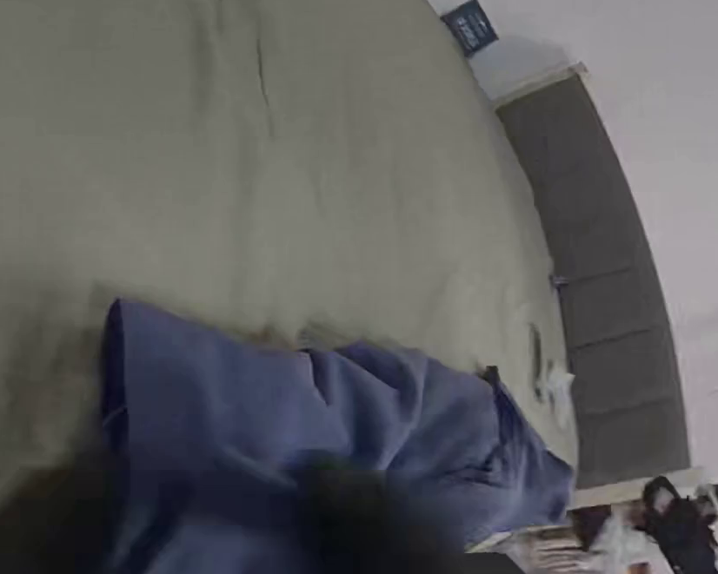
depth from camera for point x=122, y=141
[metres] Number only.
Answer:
0.162
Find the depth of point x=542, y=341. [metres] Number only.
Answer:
0.997
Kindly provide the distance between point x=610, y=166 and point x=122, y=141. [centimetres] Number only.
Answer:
135.3
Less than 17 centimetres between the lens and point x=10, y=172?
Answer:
Yes
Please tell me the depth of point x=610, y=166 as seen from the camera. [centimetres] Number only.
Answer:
123.6
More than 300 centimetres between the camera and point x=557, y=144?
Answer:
No
